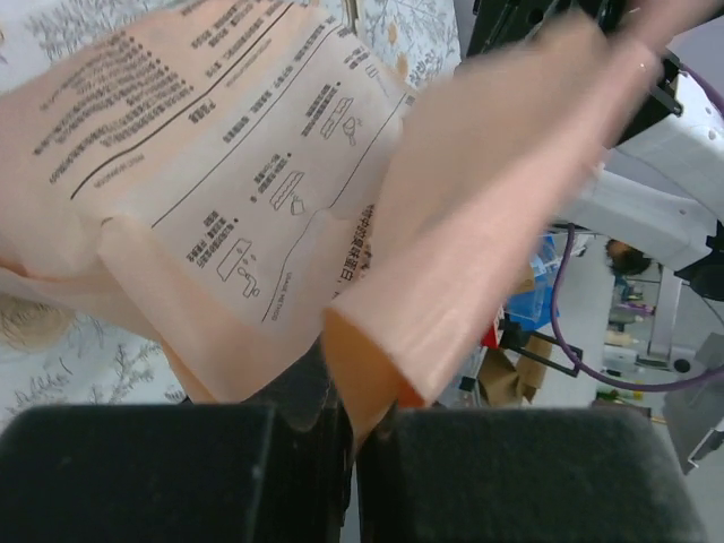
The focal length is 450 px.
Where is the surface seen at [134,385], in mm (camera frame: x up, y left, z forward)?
(-68, 136, 274)

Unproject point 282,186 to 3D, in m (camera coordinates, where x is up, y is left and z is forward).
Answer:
(0.039, 0.031, 0.196)

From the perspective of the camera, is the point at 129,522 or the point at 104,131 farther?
the point at 104,131

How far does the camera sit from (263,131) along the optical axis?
20.2cm

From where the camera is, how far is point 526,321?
3.095 feet

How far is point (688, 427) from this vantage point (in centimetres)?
64.3

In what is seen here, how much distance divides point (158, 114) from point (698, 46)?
2.217ft

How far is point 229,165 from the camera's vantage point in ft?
0.613

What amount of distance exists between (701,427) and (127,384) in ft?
2.305

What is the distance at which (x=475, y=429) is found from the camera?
3.2 cm

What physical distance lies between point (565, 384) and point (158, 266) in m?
2.502

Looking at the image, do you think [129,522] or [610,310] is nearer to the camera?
[129,522]

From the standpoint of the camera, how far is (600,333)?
8.244 feet

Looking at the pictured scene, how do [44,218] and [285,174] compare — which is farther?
[285,174]

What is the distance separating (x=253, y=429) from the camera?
0.032 m

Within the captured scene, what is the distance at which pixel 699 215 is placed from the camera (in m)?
0.447
